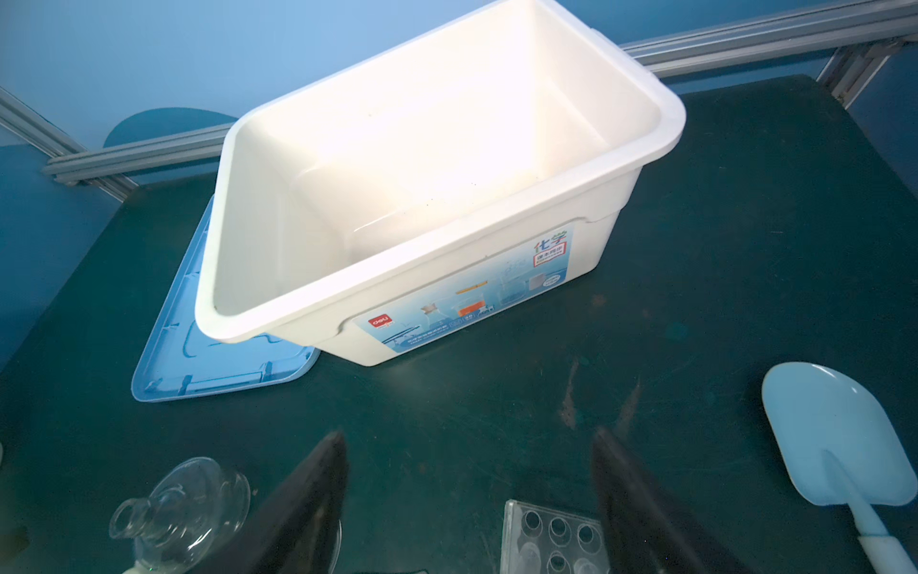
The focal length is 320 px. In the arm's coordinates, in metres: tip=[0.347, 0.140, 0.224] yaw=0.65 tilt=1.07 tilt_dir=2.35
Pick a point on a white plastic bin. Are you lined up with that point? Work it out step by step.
White plastic bin: pixel (425, 188)
Spot straight below the gripper: (515, 472)
Error right in the picture ~ -0.084 m
Error up in the picture ~ 0.293 m
Picture right, in the arm's axes = (cos(yaw), sin(yaw)) = (cos(0.65), sin(0.65)) = (0.796, 0.605)
Picture up, in the arm's axes = (-sin(yaw), cos(yaw)) = (-0.605, 0.796)
Move = error right * picture right + error up * picture up = -0.084 * (0.796, 0.605) + 0.293 * (-0.605, 0.796) = (-0.244, 0.182) m
Target = tip + move = (0.347, 0.140) + (-0.244, 0.182) = (0.103, 0.322) m
Distance to move = sqrt((-0.244)**2 + 0.182**2) = 0.304 m
Lined up (within 0.02 m)? 0.304 >= 0.02, so no
